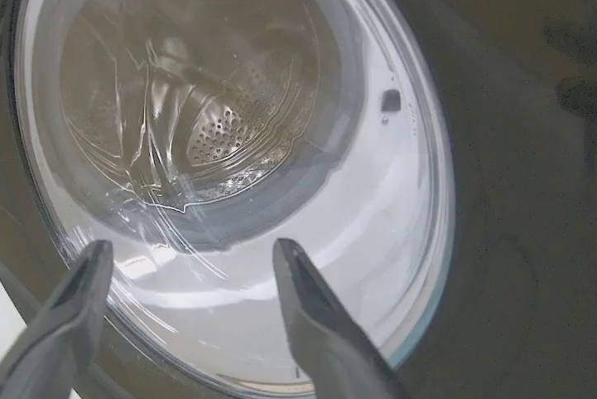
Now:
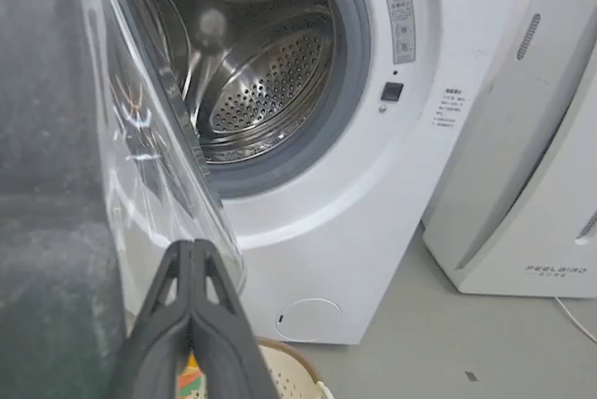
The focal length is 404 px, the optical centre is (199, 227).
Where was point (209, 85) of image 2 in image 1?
[179, 118]
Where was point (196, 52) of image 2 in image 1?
[164, 85]
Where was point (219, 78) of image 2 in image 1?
[189, 109]
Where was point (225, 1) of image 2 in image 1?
[184, 25]
